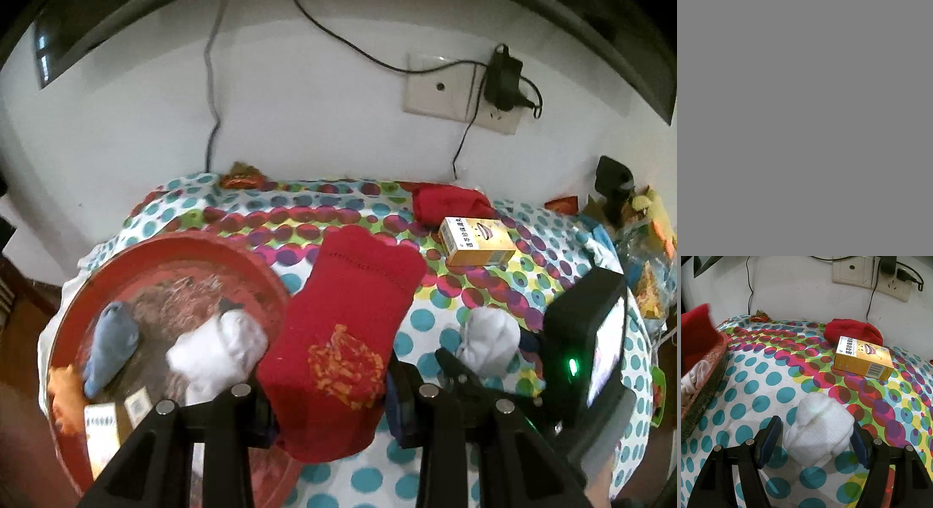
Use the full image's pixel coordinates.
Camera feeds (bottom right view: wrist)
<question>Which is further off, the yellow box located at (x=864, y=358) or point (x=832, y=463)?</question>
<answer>the yellow box located at (x=864, y=358)</answer>
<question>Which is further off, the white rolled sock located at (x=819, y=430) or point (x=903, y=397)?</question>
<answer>point (x=903, y=397)</answer>
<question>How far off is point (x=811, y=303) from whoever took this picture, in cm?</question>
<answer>roughly 24.8 cm</answer>
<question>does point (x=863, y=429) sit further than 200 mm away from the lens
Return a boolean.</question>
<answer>false</answer>
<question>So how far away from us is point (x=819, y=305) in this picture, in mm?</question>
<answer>roughly 245 mm</answer>
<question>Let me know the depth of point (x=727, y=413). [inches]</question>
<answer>roughly 5.0 in</answer>
